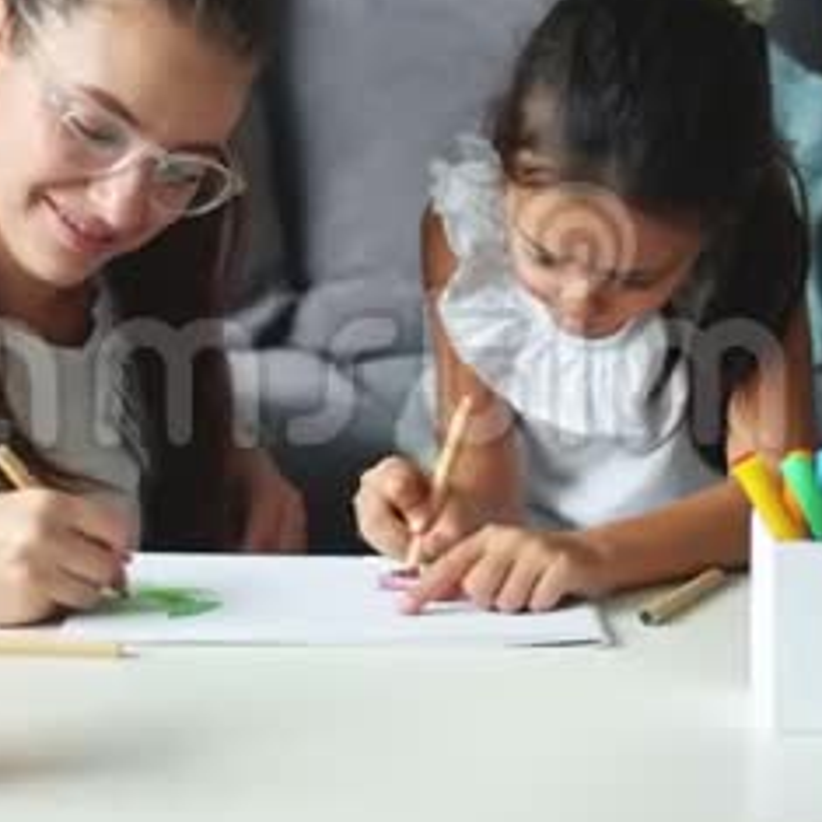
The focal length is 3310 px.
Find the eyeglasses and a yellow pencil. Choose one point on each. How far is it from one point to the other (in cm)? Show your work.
Eyeglasses: at (131, 148), depth ≈ 184.6 cm
Yellow pencil: at (442, 473), depth ≈ 180.3 cm
Difference across the image ≈ 24.8 cm
Depth difference = 184.6 - 180.3 = 4.3 cm
Distance = √(difference across the image² + depth difference²) = √(24.8² + 4.3²) = 25.2 cm
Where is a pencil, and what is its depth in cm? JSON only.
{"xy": [29, 648], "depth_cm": 163.9}
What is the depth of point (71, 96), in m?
1.85
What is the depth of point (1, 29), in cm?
195.4
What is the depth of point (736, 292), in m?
2.21
